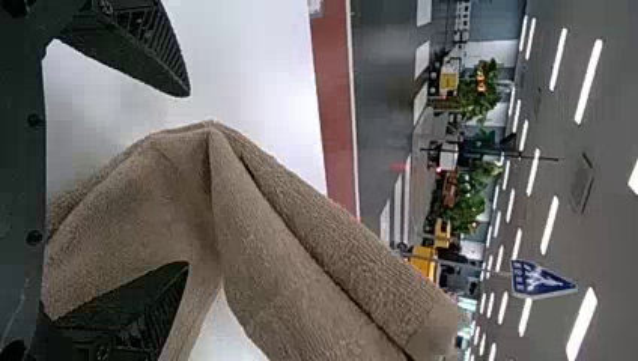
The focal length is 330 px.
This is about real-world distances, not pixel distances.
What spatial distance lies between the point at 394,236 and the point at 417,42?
3.554m

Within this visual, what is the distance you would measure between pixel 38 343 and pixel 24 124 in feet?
0.188

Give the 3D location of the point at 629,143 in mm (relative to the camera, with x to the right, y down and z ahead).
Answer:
(3449, -394, 3588)

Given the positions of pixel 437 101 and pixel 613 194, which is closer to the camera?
pixel 613 194

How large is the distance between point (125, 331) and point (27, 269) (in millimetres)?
59

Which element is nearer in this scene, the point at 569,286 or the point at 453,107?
the point at 569,286

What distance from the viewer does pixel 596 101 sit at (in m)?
4.527

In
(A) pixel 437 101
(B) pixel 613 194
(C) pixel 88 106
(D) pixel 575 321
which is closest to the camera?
(C) pixel 88 106

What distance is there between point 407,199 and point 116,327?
645.1 centimetres

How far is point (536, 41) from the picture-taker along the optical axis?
309.81 inches

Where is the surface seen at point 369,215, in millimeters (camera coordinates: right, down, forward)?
(621, 455, 4042)

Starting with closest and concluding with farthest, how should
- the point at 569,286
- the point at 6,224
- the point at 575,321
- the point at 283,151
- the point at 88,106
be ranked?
the point at 6,224, the point at 88,106, the point at 283,151, the point at 569,286, the point at 575,321

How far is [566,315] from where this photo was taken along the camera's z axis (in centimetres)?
475.2

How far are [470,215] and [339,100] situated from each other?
7110 millimetres

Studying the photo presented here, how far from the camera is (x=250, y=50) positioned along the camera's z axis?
0.321 meters

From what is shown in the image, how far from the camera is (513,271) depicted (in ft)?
9.956

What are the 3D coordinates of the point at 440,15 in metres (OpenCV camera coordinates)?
(3.019, -4.085, 8.083)

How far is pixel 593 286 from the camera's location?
13.438ft

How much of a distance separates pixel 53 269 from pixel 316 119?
35.8 cm

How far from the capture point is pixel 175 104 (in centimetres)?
24.7

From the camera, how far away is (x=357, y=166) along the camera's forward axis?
345.4cm

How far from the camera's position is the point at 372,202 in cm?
412.6

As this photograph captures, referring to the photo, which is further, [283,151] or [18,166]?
[283,151]
